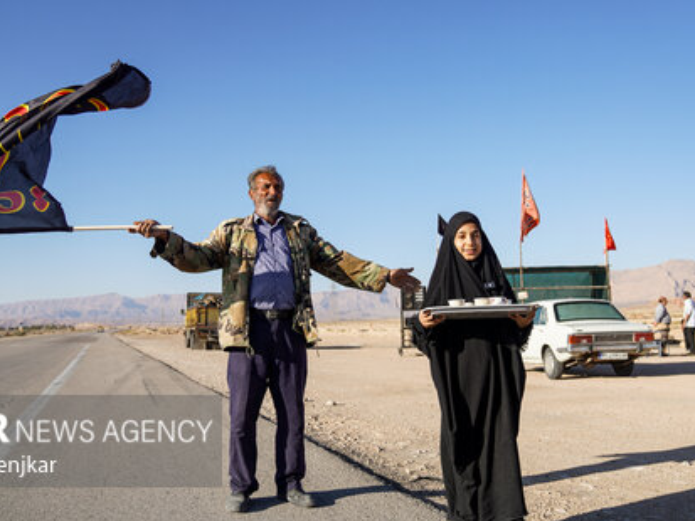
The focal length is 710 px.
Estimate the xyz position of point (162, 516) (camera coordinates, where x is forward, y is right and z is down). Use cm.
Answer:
(452, -115, 160)

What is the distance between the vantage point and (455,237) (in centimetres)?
431

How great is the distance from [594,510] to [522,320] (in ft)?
5.53

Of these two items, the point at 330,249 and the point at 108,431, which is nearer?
the point at 330,249

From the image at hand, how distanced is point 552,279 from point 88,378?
37.8ft

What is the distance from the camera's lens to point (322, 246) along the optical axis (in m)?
5.11

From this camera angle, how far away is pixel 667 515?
4.69 meters

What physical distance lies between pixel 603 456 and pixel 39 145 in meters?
5.66

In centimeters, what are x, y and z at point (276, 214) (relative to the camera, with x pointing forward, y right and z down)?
(501, -50, -33)

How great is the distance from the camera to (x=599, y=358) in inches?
547

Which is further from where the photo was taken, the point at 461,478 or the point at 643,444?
the point at 643,444

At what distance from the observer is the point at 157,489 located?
5212 mm

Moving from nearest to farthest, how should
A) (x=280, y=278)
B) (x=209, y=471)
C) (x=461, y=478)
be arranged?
(x=461, y=478) → (x=280, y=278) → (x=209, y=471)

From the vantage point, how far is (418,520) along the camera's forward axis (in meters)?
4.37

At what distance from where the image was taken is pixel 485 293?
13.8ft

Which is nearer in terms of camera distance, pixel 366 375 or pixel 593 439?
pixel 593 439

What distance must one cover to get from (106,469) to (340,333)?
193 feet

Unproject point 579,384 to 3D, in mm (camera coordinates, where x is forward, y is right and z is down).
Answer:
(13578, 4464, 2375)

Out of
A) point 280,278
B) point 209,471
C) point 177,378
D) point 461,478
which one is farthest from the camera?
point 177,378

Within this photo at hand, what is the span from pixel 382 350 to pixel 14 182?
26291 millimetres

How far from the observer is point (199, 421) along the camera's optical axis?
8889 millimetres

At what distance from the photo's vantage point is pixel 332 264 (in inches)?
202

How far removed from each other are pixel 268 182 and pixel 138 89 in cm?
179
